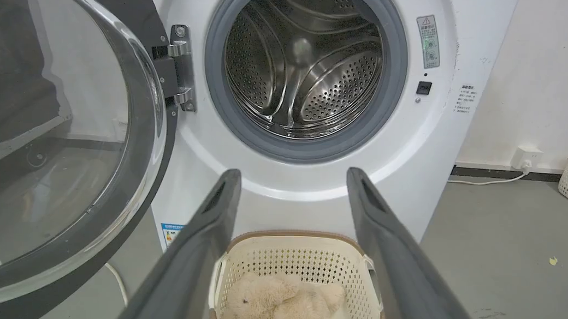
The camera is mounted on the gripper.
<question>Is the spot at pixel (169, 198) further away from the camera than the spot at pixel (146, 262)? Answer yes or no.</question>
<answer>No.</answer>
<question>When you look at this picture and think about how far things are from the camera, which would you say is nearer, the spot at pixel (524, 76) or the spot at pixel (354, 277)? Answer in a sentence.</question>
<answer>Of the spot at pixel (524, 76) and the spot at pixel (354, 277), the camera is closer to the spot at pixel (354, 277).</answer>
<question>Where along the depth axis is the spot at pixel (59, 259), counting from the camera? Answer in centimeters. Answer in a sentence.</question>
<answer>The distance from the camera to the spot at pixel (59, 259) is 27.1 cm.</answer>
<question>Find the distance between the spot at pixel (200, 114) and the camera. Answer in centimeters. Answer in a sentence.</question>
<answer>From where the picture was taken, the spot at pixel (200, 114) is about 49.8 cm away.</answer>
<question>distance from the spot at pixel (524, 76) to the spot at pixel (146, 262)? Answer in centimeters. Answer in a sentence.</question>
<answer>The vector from the spot at pixel (524, 76) to the spot at pixel (146, 262) has a length of 137.5 cm.</answer>
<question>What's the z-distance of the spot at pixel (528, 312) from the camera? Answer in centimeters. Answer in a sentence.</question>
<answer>Relative to the camera, the spot at pixel (528, 312) sits at a depth of 58.4 cm.</answer>
